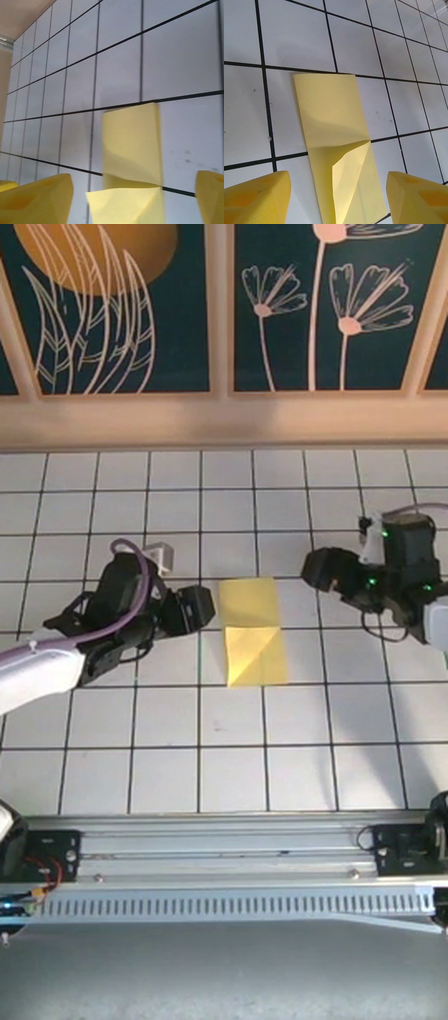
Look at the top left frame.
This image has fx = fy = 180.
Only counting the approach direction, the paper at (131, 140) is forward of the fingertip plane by 5.3 inches.
